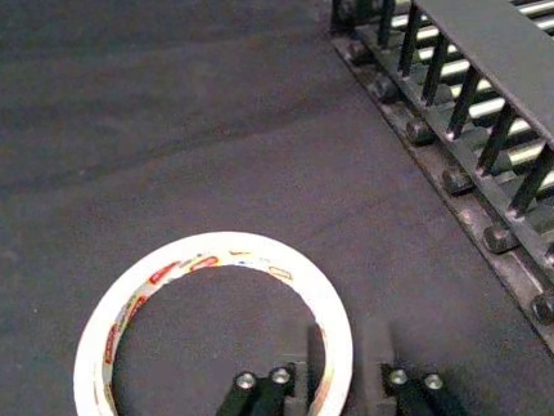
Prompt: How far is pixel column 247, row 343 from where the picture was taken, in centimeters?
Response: Roughly 18.7 cm from the viewpoint.

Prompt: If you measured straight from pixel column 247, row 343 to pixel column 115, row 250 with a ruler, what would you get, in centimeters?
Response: roughly 6.8 cm

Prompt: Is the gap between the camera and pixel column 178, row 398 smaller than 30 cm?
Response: Yep.

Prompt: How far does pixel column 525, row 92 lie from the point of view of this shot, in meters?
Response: Depth: 0.135 m.

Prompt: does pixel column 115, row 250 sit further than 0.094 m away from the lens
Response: Yep.

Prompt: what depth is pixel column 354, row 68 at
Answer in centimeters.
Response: About 27.1 cm.

